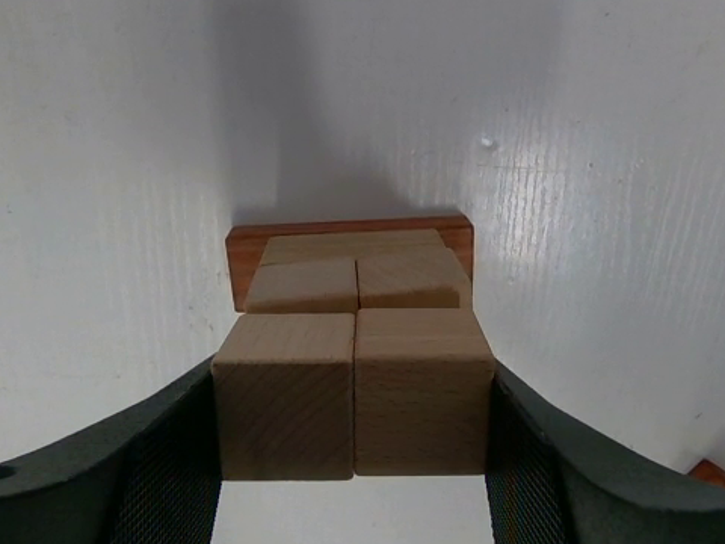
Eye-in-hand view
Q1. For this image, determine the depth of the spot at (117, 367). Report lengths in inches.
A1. 9.6 in

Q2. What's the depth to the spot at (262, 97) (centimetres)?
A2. 20.8 cm

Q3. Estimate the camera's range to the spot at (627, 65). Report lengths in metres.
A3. 0.207 m

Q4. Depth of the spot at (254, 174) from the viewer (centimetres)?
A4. 21.7 cm

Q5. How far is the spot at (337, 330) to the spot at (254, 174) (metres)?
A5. 0.097 m

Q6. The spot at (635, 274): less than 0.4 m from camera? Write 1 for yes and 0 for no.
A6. 1

